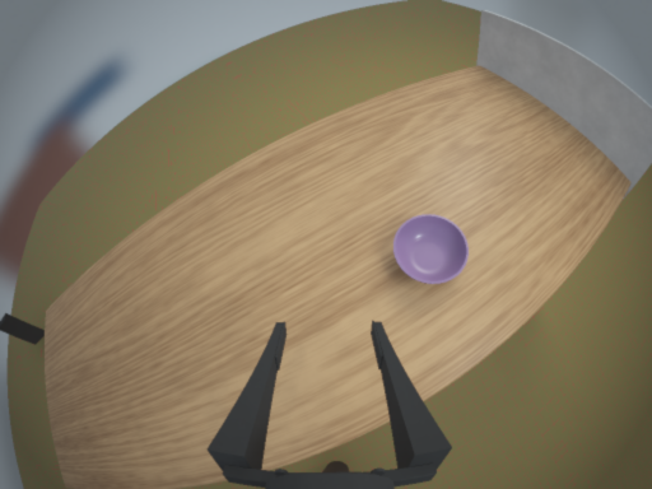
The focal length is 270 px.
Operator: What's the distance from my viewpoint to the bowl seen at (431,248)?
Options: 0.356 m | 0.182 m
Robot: 0.356 m
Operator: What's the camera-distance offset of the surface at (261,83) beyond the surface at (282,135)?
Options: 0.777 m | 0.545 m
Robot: 0.545 m
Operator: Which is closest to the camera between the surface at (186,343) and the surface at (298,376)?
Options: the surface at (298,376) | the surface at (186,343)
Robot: the surface at (298,376)
